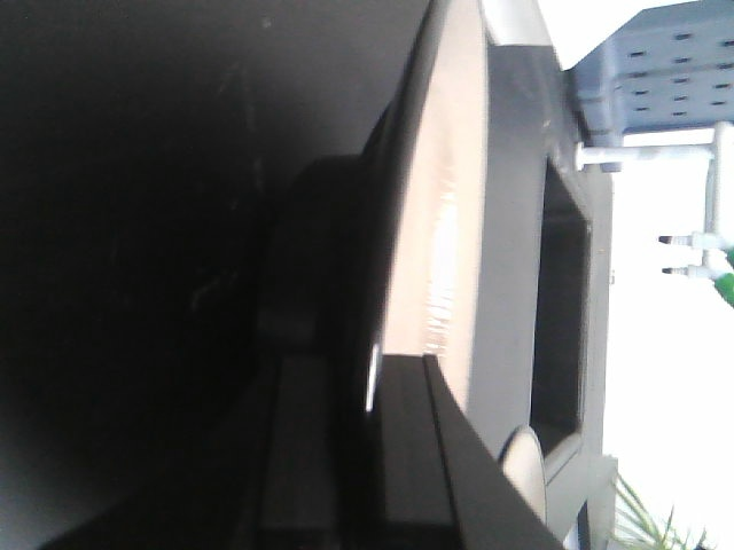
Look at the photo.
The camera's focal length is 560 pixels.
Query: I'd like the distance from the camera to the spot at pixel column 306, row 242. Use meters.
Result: Roughly 0.152m
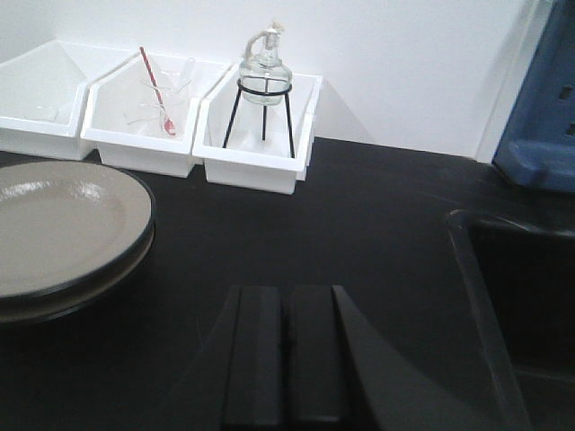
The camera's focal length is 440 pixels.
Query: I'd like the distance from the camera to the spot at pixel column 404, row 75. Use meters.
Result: Roughly 0.745m
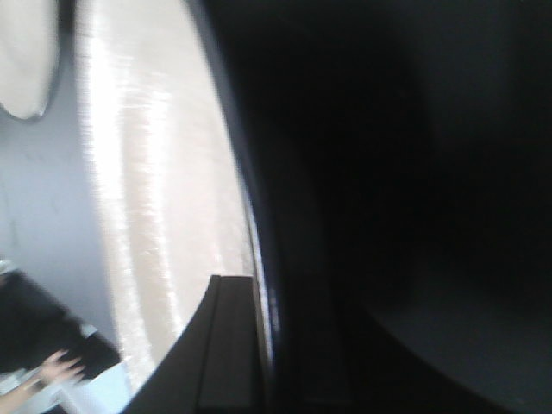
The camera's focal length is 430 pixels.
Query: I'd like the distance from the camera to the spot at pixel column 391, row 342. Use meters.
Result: Roughly 0.076m
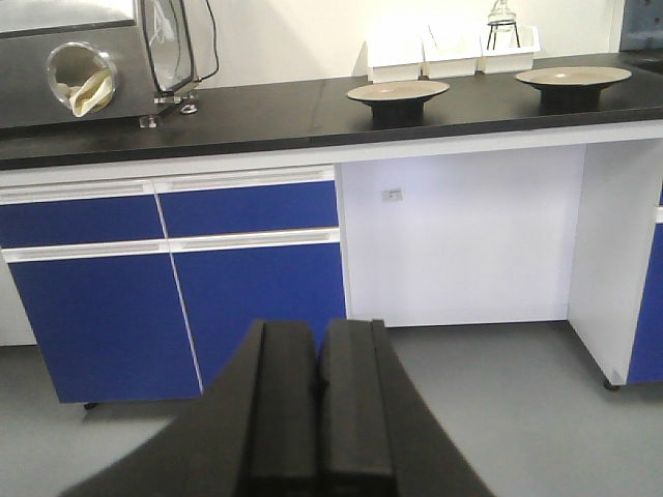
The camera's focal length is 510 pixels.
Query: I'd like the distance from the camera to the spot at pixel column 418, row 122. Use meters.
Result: Roughly 1.043m
